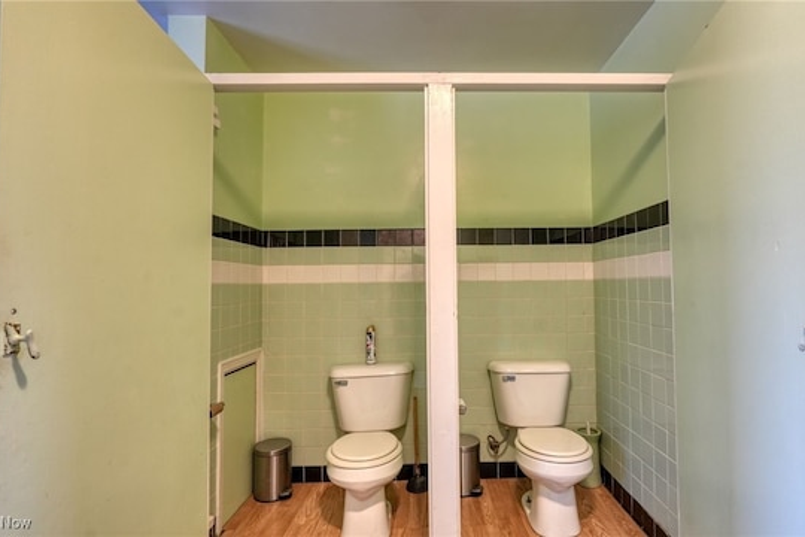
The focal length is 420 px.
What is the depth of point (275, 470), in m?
2.172
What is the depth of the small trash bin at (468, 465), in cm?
219.1
